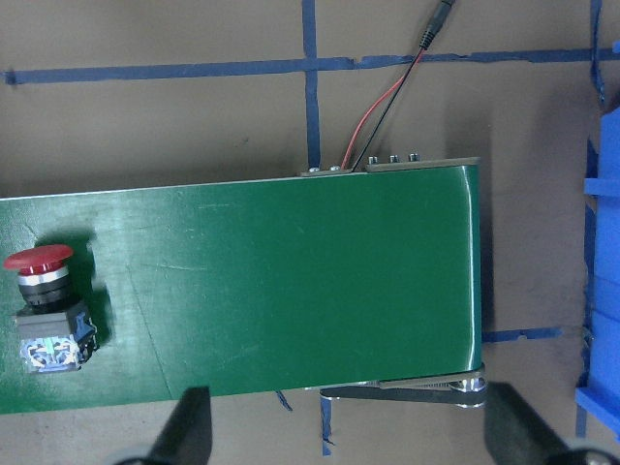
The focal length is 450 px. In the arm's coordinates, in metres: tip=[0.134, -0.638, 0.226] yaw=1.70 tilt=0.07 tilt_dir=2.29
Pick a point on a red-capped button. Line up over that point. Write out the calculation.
Red-capped button: at (37, 261)
Where the gripper would land: (317, 297)
Offset right in the picture ≈ -0.179 m
Offset up in the picture ≈ 0.035 m
Picture right, in the arm's axes = (cos(yaw), sin(yaw)) = (cos(1.70), sin(1.70)) = (-0.129, 0.992)
Picture up, in the arm's axes = (-sin(yaw), cos(yaw)) = (-0.992, -0.129)
Move = offset right × picture right + offset up × picture up = -0.179 × (-0.129, 0.992) + 0.035 × (-0.992, -0.129) = (-0.012, -0.182) m
Target = tip + move = (0.134, -0.638) + (-0.012, -0.182) = (0.122, -0.820) m
Length of the move = √((-0.012)² + (-0.182)²) = 0.182 m
Lined up already (within 0.02 m)? 0.182 ≥ 0.02, so no
